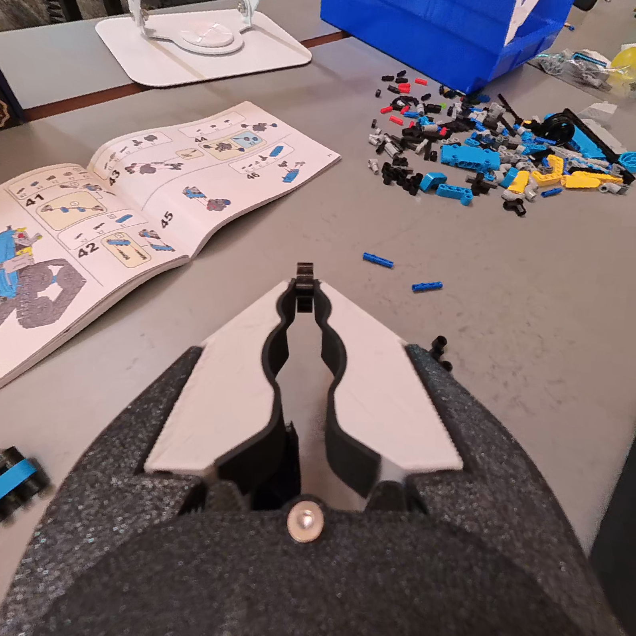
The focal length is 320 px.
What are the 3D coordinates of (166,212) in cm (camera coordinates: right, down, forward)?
(-11.1, -7.7, 23.1)

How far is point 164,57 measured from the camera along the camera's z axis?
35.7 centimetres

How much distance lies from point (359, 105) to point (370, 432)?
404mm

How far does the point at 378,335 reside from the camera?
9.9 cm

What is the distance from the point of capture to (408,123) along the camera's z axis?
364 mm

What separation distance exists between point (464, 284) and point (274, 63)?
355 millimetres

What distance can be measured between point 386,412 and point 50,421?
0.181 meters

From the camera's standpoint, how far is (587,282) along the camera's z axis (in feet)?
0.899

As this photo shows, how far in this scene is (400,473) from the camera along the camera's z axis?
0.064 metres

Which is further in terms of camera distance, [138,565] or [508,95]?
[508,95]

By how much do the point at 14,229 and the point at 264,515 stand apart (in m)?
0.256

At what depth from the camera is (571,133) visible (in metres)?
0.361

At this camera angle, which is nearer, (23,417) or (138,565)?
(138,565)

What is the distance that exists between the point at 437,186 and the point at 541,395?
0.666 ft

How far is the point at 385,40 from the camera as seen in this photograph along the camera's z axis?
0.438m

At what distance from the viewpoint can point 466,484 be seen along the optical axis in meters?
0.062

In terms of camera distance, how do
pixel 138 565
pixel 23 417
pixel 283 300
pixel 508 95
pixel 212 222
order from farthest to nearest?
pixel 508 95
pixel 212 222
pixel 23 417
pixel 283 300
pixel 138 565

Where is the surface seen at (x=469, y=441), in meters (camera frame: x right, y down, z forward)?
(0.032, 0.026, 0.069)

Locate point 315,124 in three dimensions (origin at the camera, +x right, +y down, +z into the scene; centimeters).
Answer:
(-0.4, -20.4, 33.6)

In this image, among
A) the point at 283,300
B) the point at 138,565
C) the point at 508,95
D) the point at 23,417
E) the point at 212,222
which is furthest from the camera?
the point at 508,95

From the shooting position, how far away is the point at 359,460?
2.78 inches

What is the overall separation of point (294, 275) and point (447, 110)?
0.322 m

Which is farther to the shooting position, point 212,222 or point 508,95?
point 508,95
